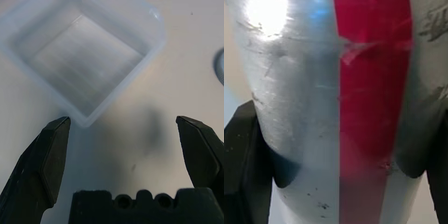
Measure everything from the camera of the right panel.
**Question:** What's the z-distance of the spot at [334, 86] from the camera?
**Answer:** 68 mm.

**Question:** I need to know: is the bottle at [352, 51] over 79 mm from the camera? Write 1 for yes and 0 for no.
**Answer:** 0

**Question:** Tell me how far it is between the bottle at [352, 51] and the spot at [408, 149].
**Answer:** 33 mm.

